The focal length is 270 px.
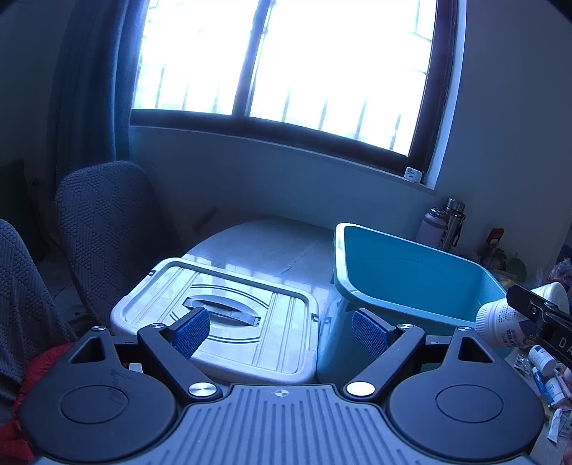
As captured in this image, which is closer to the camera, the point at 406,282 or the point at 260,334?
the point at 260,334

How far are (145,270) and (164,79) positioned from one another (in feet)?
2.52

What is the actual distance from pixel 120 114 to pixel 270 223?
2.106 feet

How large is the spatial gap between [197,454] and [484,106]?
1.01m

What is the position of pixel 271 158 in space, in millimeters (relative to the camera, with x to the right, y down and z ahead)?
(-36, -281, 801)

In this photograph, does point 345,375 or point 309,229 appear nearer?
point 345,375

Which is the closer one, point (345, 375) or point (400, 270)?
point (345, 375)

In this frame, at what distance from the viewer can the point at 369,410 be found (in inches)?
2.02

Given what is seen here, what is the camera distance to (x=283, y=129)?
88.9cm

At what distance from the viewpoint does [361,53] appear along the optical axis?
29.61 inches

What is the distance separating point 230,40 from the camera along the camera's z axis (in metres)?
0.77

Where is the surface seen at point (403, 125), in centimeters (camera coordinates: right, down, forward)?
(44.4, -45.7, 85.0)

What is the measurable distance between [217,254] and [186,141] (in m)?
0.48

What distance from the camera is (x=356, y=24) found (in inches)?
27.43

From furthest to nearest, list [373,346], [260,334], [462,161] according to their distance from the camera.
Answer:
[462,161], [260,334], [373,346]

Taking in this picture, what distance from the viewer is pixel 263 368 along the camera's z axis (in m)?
0.32

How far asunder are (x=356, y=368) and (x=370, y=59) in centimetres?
98.0

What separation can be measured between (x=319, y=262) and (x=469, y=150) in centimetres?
62.3

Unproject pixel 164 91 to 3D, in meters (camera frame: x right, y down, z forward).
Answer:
(-0.487, -0.647, 0.886)

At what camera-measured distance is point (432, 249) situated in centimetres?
40.3

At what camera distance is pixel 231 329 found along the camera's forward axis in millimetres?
372

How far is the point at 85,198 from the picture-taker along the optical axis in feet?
1.86

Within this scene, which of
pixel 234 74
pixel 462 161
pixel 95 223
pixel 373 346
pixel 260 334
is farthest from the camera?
pixel 234 74
